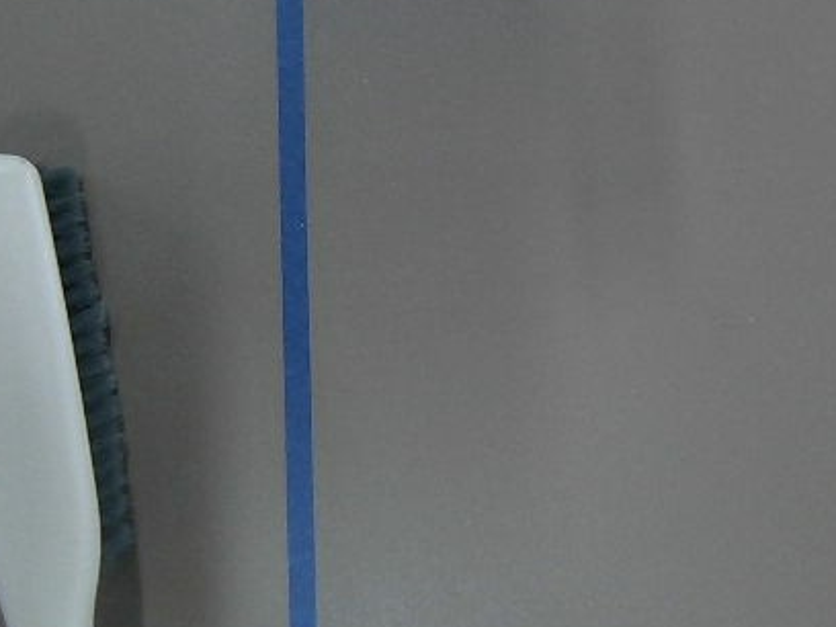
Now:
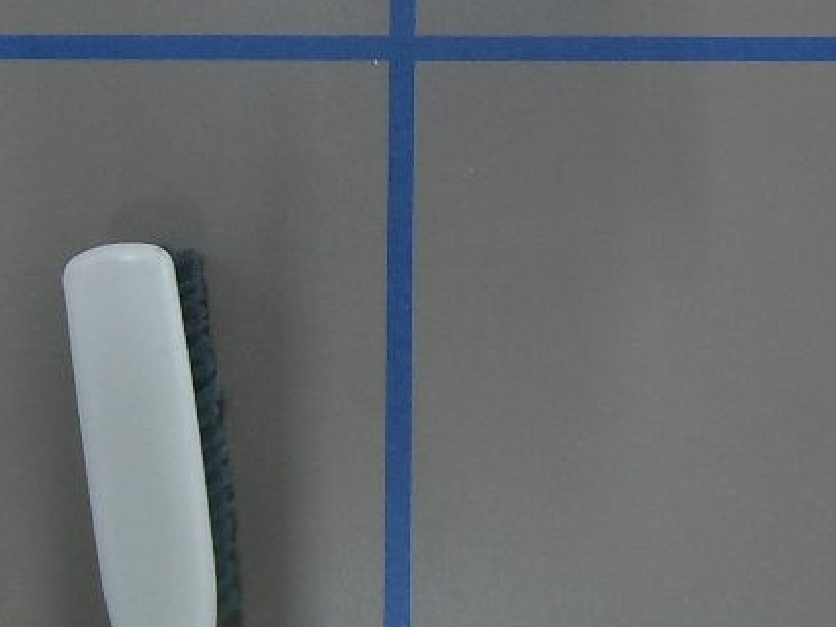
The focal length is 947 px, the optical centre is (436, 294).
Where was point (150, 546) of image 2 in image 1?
[24, 474]
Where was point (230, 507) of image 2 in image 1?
[120, 439]
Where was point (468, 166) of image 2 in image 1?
[362, 76]
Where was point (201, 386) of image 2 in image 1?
[79, 309]
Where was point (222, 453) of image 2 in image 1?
[109, 383]
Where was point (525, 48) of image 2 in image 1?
out of view
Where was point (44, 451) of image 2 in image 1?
out of view
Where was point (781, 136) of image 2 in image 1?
[685, 37]
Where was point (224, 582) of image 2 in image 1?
[115, 518]
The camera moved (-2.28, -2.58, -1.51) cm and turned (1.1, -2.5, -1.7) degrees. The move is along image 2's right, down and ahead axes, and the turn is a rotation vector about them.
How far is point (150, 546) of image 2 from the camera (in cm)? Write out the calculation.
Same point in image 1: (24, 474)
Lens distortion: small
Corrected for the turn = (24, 474) rotated by (-1.1, 2.5, 1.7) degrees = (66, 478)
Parallax in x = 66 − 150 = -84 px
Pixels from centre = 66 − 436 = -370 px
Depth = (focal length × move right − pixels from centre × move ahead) / parallax = (947 × (-2.28) − (-370) × (-1.51)) / (-84) = (-2159.16 − 558.7) / (-84) = -2717.86 / (-84) = 32.4 cm
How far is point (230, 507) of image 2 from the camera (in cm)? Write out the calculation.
Same point in image 1: (120, 439)
Lens distortion: small
Corrected for the turn = (120, 439) rotated by (-1.1, 2.5, 1.7) degrees = (160, 447)
Parallax in x = 160 − 230 = -70 px
Pixels from centre = 160 − 436 = -276 px
Depth = (focal length × move right − pixels from centre × move ahead) / parallax = (947 × (-2.28) − (-276) × (-1.51)) / (-70) = (-2159.16 − 416.76) / (-70) = -2575.92 / (-70) = 36.8 cm
